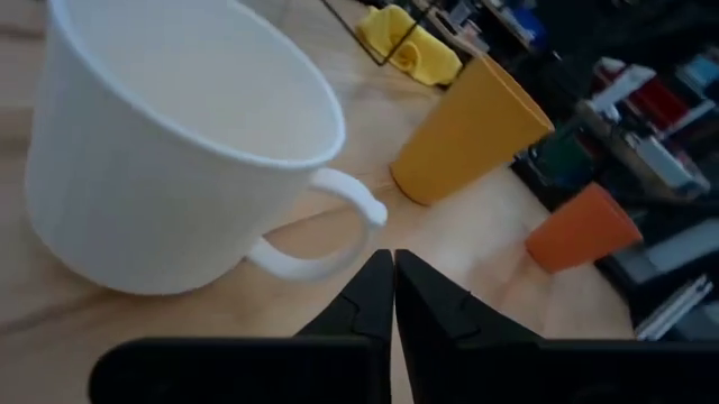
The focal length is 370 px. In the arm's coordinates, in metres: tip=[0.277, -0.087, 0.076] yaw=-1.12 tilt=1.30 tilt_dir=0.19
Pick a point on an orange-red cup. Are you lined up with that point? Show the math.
Orange-red cup: pixel (590, 229)
Going straight down, the gripper lands at: (244, 367)
Error right in the image ≈ 0.315 m
Error up in the image ≈ 0.216 m
Image right, in the arm's axes = (cos(yaw), sin(yaw)) = (cos(-1.12), sin(-1.12)) = (0.436, -0.900)
Image up, in the arm's axes = (-sin(yaw), cos(yaw)) = (0.900, 0.436)
Move = error right × image right + error up × image up = 0.315 × (0.436, -0.900) + 0.216 × (0.900, 0.436) = (0.332, -0.189) m
Goal = tip + move = (0.277, -0.087) + (0.332, -0.189) = (0.609, -0.276) m
Length of the move = √(0.332² + (-0.189)²) = 0.382 m
Lined up (within 0.02 m)? 0.382 ≥ 0.02, so no
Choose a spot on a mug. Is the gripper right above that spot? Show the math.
Mug: pixel (136, 149)
Going straight down, the gripper lands at: (244, 367)
Error right in the image ≈ -0.075 m
Error up in the image ≈ 0.008 m
Image right, in the arm's axes = (cos(yaw), sin(yaw)) = (cos(-1.12), sin(-1.12)) = (0.436, -0.900)
Image up, in the arm's axes = (-sin(yaw), cos(yaw)) = (0.900, 0.436)
Move = error right × image right + error up × image up = -0.075 × (0.436, -0.900) + 0.008 × (0.900, 0.436) = (-0.025, 0.071) m
Goal = tip + move = (0.277, -0.087) + (-0.025, 0.071) = (0.252, -0.016) m
Length of the move = √((-0.025)² + 0.071²) = 0.075 m
Lined up (within 0.02 m)? 0.075 ≥ 0.02, so no
